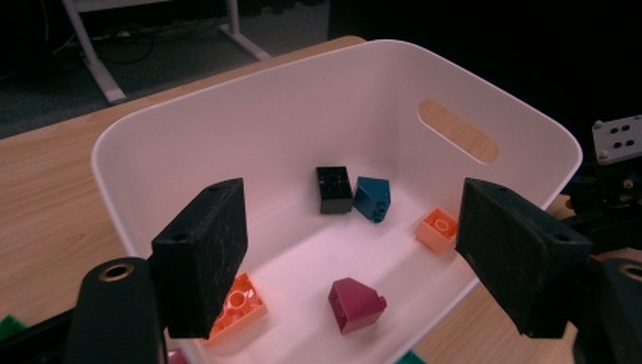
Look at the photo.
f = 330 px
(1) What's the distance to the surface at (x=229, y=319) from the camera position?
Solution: about 23 cm
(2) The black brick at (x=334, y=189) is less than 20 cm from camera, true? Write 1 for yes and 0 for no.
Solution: 0
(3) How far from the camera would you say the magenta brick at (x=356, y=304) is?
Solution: about 24 cm
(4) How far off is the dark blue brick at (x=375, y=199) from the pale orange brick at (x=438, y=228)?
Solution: about 6 cm
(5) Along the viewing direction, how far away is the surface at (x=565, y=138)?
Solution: about 22 cm
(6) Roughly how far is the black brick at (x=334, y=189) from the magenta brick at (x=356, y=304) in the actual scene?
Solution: about 12 cm
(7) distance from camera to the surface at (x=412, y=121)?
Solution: about 32 cm
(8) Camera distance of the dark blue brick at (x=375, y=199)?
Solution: about 31 cm
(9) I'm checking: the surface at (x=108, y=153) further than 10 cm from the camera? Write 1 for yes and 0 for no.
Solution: 1
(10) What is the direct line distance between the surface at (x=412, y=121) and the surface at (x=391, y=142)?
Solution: about 4 cm
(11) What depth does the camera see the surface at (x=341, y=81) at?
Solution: about 29 cm
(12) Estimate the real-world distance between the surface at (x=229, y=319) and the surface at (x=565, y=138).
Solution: about 26 cm
